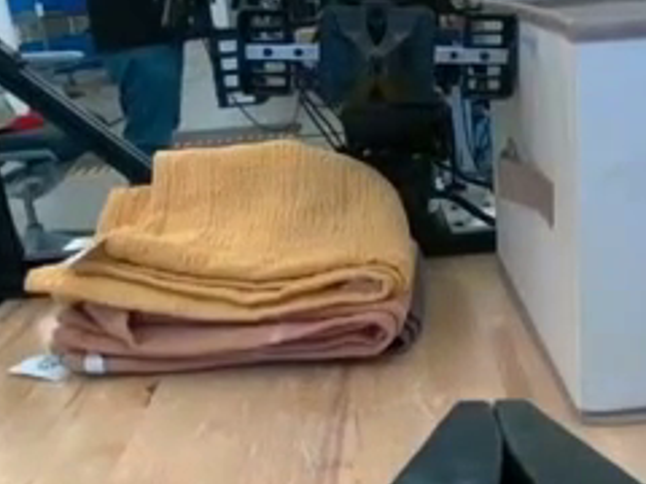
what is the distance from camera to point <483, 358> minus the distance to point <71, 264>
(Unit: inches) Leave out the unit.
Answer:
-3.2
